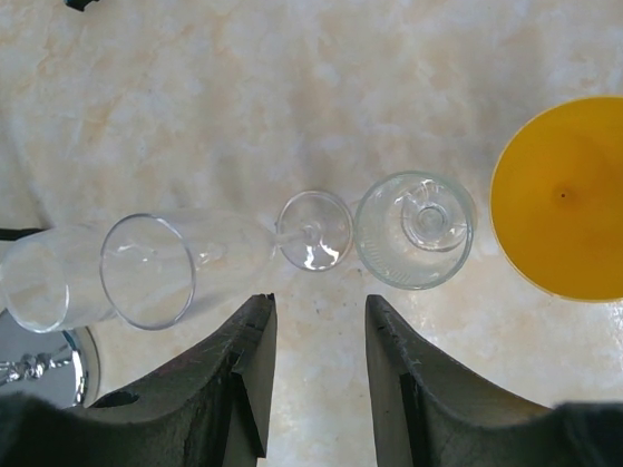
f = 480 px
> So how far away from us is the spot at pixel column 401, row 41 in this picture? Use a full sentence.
The spot at pixel column 401, row 41 is at a depth of 37.0 cm.
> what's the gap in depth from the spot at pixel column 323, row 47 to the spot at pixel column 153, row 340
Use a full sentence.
From the camera, the spot at pixel column 153, row 340 is more distant than the spot at pixel column 323, row 47 by 9.4 cm.
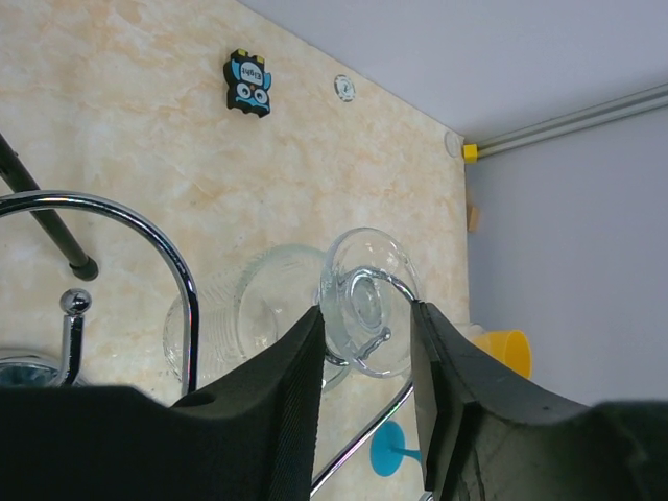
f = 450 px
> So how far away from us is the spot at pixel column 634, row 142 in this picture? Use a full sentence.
The spot at pixel column 634, row 142 is at a depth of 72.6 cm.
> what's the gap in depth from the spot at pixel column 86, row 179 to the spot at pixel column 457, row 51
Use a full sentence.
From the camera, the spot at pixel column 457, row 51 is more distant than the spot at pixel column 86, row 179 by 21.1 cm.
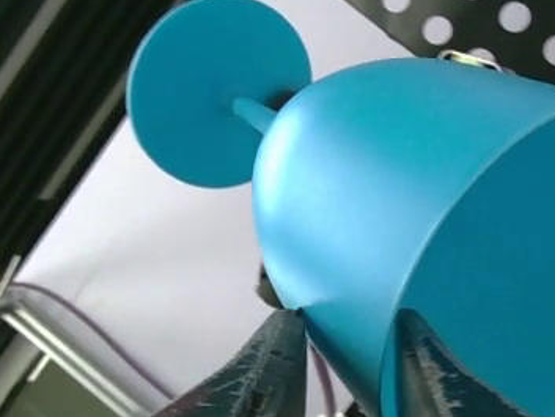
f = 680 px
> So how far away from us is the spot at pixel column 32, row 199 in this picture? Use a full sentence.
The spot at pixel column 32, row 199 is at a depth of 312.6 cm.
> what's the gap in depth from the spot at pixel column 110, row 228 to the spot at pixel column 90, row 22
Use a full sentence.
From the camera, the spot at pixel column 90, row 22 is more distant than the spot at pixel column 110, row 228 by 164.2 cm.
